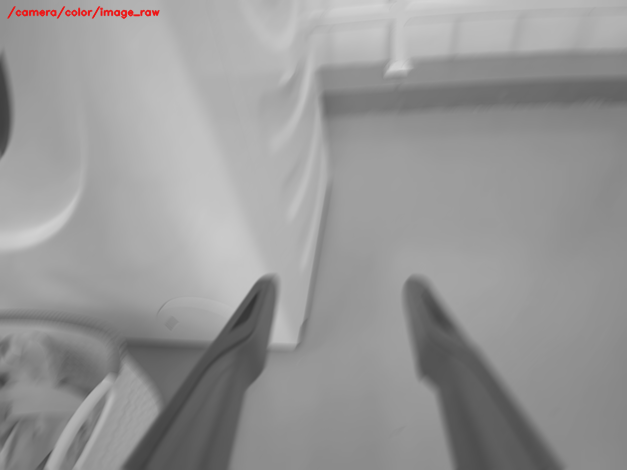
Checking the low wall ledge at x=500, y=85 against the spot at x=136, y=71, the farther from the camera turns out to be the low wall ledge at x=500, y=85.
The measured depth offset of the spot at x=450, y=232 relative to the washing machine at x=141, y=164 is 324 mm.
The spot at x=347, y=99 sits 914 mm from the camera.
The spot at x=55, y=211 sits 296 mm from the camera.
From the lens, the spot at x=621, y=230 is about 495 mm away.
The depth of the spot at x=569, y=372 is 357 mm.
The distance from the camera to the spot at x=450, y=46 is 966 mm.
